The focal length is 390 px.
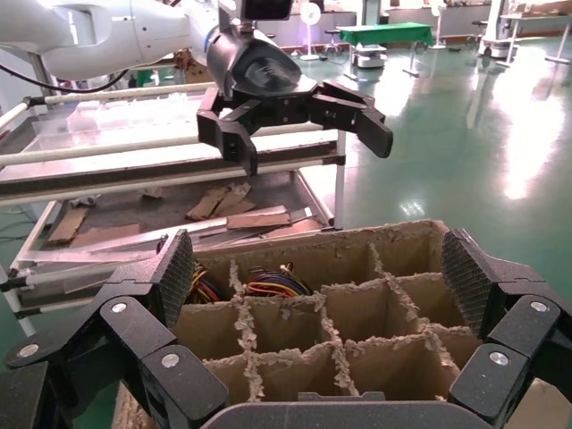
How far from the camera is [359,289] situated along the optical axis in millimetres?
470

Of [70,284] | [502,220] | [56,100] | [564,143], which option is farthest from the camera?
[564,143]

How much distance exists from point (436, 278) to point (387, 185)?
2.547m

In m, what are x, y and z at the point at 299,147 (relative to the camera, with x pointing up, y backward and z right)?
(0.207, -1.203, 0.043)

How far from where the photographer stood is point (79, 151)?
105.0 cm

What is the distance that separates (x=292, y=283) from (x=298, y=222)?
1110 millimetres

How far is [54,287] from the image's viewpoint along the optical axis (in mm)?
1291

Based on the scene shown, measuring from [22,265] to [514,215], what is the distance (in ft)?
8.799

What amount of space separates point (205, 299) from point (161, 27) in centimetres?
37.2

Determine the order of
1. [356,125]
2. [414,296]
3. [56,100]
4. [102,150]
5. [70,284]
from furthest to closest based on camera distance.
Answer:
[56,100] > [70,284] > [102,150] > [414,296] > [356,125]

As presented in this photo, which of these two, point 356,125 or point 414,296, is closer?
point 356,125

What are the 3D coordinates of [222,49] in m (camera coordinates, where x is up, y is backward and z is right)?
(0.165, -0.391, -0.064)

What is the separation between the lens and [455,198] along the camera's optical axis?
8.963ft

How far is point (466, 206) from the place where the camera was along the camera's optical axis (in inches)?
104.30

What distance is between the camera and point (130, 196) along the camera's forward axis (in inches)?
71.93

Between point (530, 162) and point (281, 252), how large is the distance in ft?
10.969

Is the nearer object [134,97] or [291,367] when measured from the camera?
[291,367]

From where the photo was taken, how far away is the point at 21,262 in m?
1.337

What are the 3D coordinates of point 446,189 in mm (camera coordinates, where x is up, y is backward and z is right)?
(187, -2851, 1178)

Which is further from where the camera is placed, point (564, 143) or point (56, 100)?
point (564, 143)

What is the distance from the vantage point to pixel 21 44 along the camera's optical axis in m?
0.480

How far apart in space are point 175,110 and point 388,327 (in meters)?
1.346

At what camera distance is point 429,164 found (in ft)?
10.498
